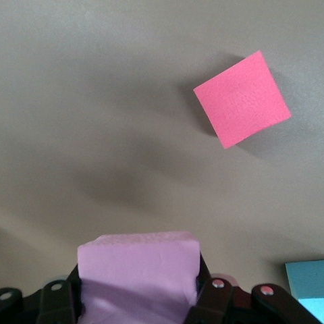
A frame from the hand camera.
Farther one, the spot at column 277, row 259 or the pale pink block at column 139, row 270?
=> the spot at column 277, row 259
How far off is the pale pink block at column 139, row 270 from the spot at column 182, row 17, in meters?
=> approximately 0.247 metres
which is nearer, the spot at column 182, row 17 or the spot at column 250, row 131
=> the spot at column 250, row 131
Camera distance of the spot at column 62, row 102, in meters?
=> approximately 0.320 metres
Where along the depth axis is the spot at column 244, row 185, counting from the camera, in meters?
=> approximately 0.291 metres
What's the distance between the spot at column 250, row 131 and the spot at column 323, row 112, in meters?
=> approximately 0.095 metres
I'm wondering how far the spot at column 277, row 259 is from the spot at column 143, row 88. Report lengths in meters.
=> approximately 0.249 metres
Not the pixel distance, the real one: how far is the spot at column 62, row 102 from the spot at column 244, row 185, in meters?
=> approximately 0.239 metres
